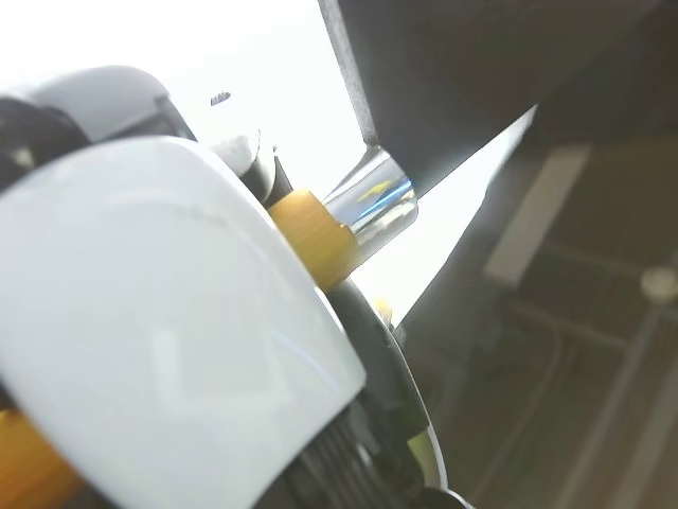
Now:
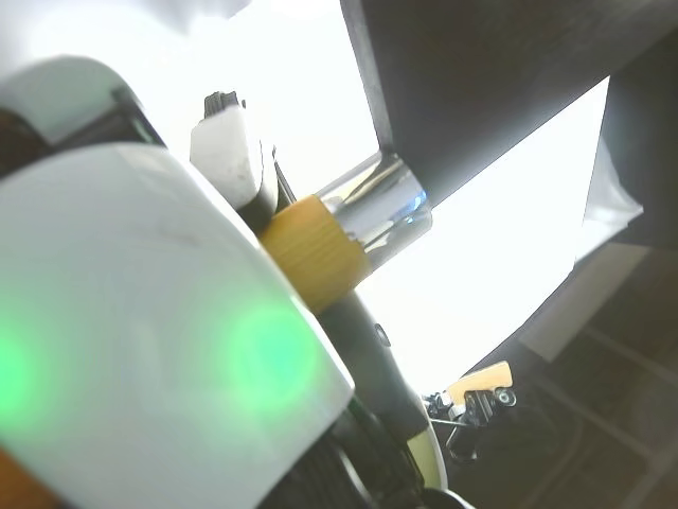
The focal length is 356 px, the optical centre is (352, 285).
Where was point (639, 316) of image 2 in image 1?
[591, 220]
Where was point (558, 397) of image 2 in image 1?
[534, 316]
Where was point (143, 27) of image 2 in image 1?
out of view
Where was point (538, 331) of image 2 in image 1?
[501, 258]
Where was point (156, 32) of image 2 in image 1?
out of view
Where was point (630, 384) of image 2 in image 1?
[596, 287]
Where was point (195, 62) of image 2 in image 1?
out of view
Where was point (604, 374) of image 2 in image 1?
[571, 284]
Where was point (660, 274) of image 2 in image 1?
[602, 174]
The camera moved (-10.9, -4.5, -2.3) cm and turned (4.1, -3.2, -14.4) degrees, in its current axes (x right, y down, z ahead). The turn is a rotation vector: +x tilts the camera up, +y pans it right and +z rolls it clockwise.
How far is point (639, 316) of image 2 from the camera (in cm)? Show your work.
Match in image 1: (591, 220)
Lens distortion: too large to triangulate
Estimated depth: about 198.3 cm
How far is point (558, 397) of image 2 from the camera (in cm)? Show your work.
Match in image 1: (534, 316)
Lens distortion: too large to triangulate
Estimated depth: about 205.6 cm
